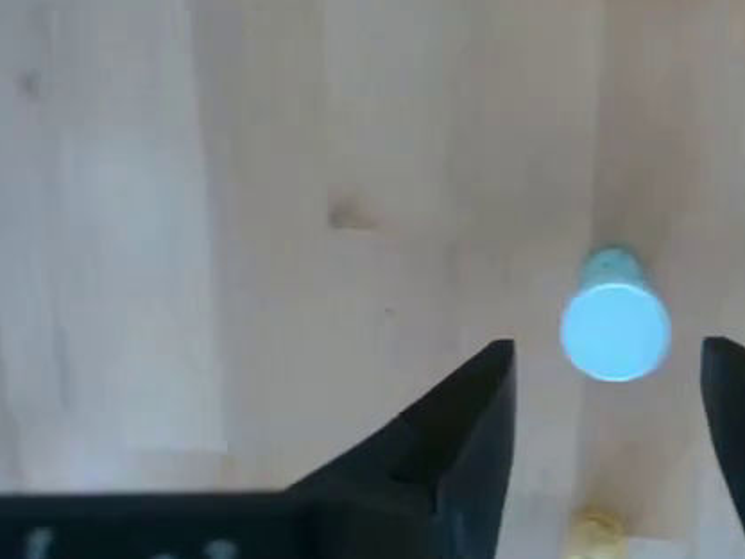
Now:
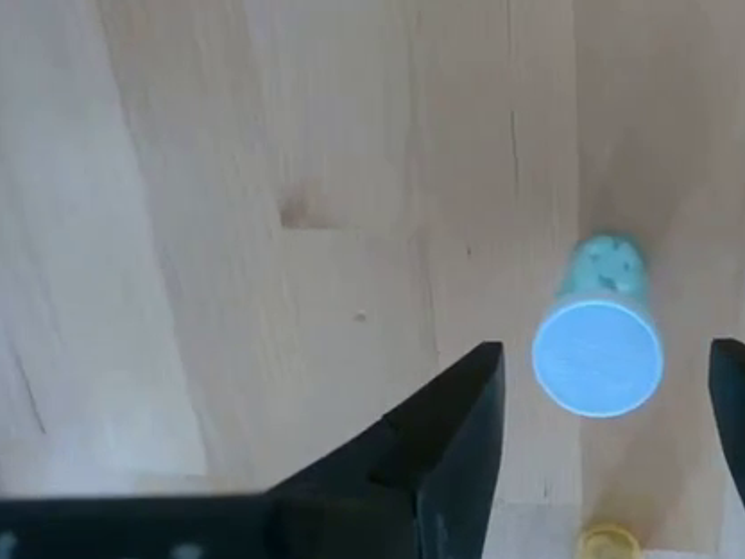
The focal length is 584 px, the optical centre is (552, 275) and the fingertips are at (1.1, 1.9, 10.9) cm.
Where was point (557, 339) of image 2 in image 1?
[584, 314]
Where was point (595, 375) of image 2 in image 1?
[612, 345]
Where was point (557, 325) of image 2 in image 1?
[585, 302]
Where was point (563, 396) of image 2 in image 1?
[583, 363]
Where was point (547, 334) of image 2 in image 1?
[575, 309]
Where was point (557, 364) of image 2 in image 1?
[583, 334]
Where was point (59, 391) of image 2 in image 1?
[94, 369]
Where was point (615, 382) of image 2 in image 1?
[627, 352]
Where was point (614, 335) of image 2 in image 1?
[630, 315]
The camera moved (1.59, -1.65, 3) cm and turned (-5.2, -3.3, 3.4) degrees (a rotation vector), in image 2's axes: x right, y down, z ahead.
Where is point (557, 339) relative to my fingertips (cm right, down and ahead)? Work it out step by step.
Match in image 1: (584, 314)
Lens distortion: small
With the camera's turn undone = (584, 314) rotated by (5.2, 3.3, -3.4) degrees = (618, 258)
Shift in y = 258 − 339 = -81 px
Pixels from centre = 258 − 275 = -17 px
Depth = (focal length × move down − pixels from centre × move ahead) ÷ shift = (584 × (-1.65) − (-17) × 3) ÷ (-81) = (-963.6 − (-51)) ÷ (-81) = -912.6 ÷ (-81) = 11.3 cm
Right of the camera = (x − centre x) × depth ÷ focal length = (557 − 552) × 11.3 ÷ 584 = 0.1 cm
Down from the camera = (y − centre y) × depth ÷ focal length = (339 − 275) × 11.3 ÷ 584 = 1.2 cm
Offset = (right, down, depth) − fingertips = (0.1, 1.2, 11.3) − (1.1, 1.9, 10.9) = (-1.0, -0.7, 0.4) cm
Between the fingers? maybe
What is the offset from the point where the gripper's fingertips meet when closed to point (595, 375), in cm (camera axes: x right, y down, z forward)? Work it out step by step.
Match in image 1: (612, 345)
Lens distortion: small
With the camera's turn undone = (612, 345) rotated by (5.2, 3.3, -3.4) degrees = (648, 287)
Shift in y = 287 − 375 = -88 px
Pixels from centre = 287 − 275 = 12 px
Depth = (focal length × move down − pixels from centre × move ahead) ÷ shift = (584 × (-1.65) − 12 × 3) ÷ (-88) = (-963.6 − 36) ÷ (-88) = -999.6 ÷ (-88) = 11.4 cm
Right of the camera = (x − centre x) × depth ÷ focal length = (595 − 552) × 11.4 ÷ 584 = 0.8 cm
Down from the camera = (y − centre y) × depth ÷ focal length = (375 − 275) × 11.4 ÷ 584 = 2.0 cm
Offset = (right, down, depth) − fingertips = (0.8, 2.0, 11.4) − (1.1, 1.9, 10.9) = (-0.3, 0.1, 0.5) cm
Between the fingers? yes
